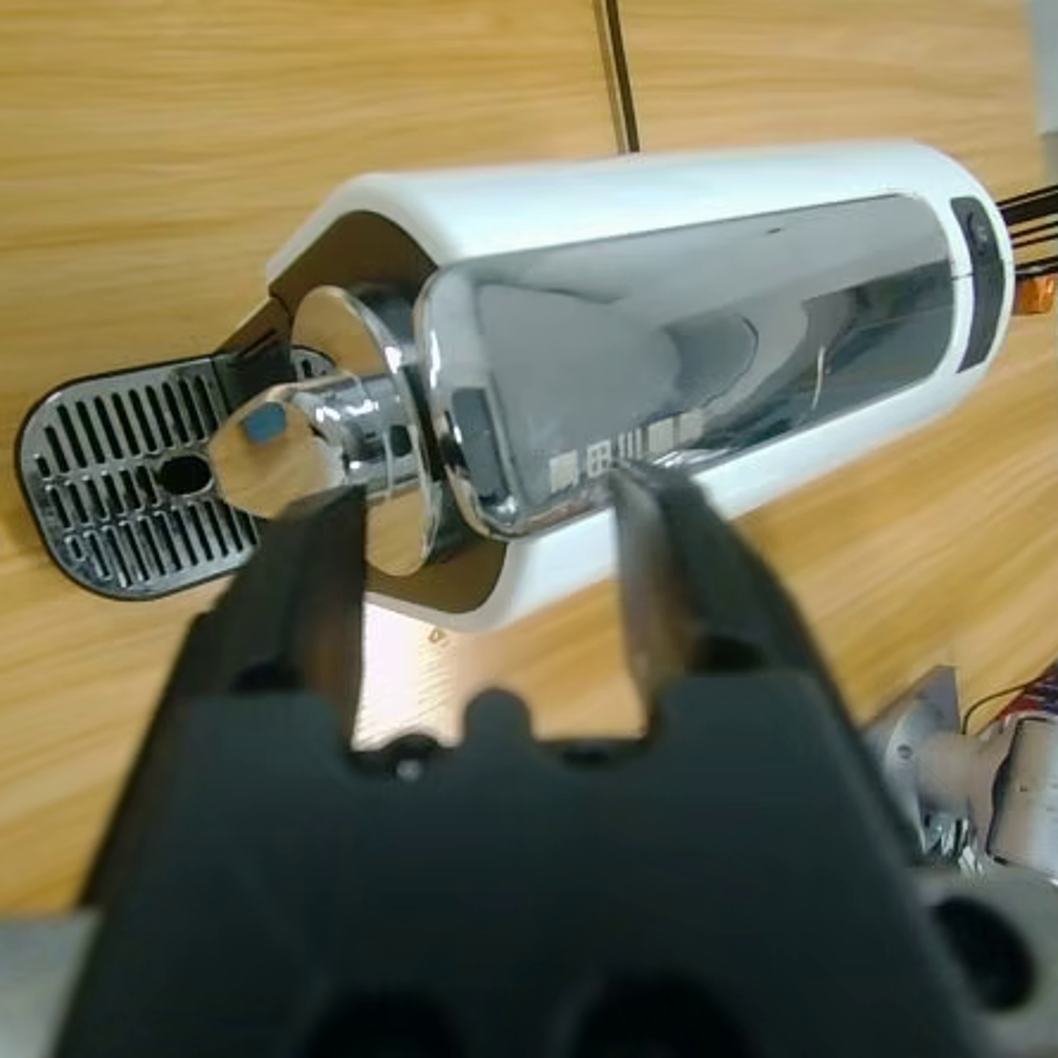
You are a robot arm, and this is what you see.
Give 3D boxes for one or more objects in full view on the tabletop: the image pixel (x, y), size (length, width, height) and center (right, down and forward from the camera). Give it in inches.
1. white coffee machine: [474, 350], [9.6, 3.7, 8.6], [-1.0, -1.6, 9.2] in

